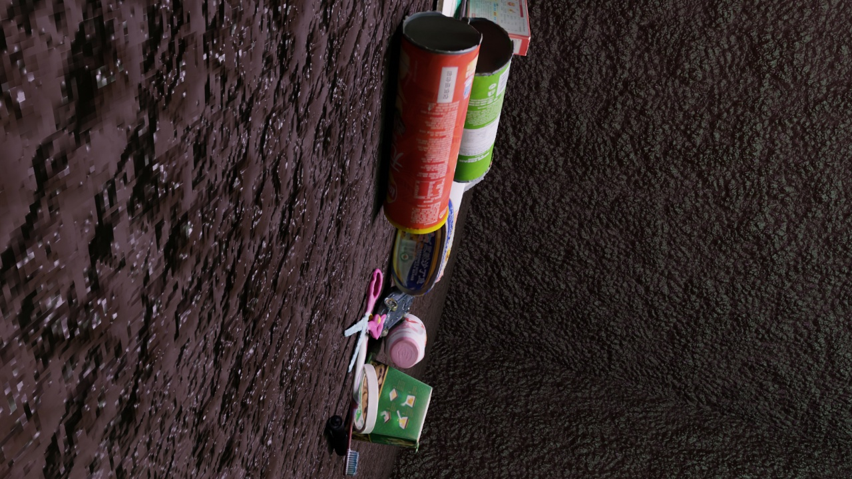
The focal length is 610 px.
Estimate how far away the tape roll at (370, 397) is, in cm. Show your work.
Edges: (372, 365), (364, 434)
Real size parallel to the image plane ≈ 8.8 cm
Apparent size = sqrt((372 - 364)^2 + (434 - 365)^2) = 69 px
Distance from the camera = focal length * real size / apparent size = 610 * 8.8 / 69 = 77.8 cm
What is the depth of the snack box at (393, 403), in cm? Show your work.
Edges: (394, 368), (379, 444)
Real size parallel to the image plane ≈ 11.4 cm
Apparent size = sqrt((394 - 379)^2 + (444 - 368)^2) = 77 px
Distance from the camera = focal length * real size / apparent size = 610 * 11.4 / 77 = 90.3 cm
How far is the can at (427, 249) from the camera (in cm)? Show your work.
Edges: (451, 201), (402, 291)
Real size parallel to the image plane ≈ 14.2 cm
Apparent size = sqrt((451 - 402)^2 + (291 - 201)^2) = 102 px
Distance from the camera = focal length * real size / apparent size = 610 * 14.2 / 102 = 84.9 cm
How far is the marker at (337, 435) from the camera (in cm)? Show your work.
Edges: (333, 414), (341, 456)
Real size parallel to the image plane ≈ 5.2 cm
Apparent size = sqrt((341 - 333)^2 + (456 - 414)^2) = 43 px
Distance from the camera = focal length * real size / apparent size = 610 * 5.2 / 43 = 73.8 cm
